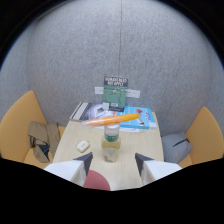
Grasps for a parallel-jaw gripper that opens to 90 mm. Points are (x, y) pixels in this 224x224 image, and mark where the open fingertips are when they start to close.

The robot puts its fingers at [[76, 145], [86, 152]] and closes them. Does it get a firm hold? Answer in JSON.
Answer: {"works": true}

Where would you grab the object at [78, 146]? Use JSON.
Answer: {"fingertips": [[76, 150], [90, 141]]}

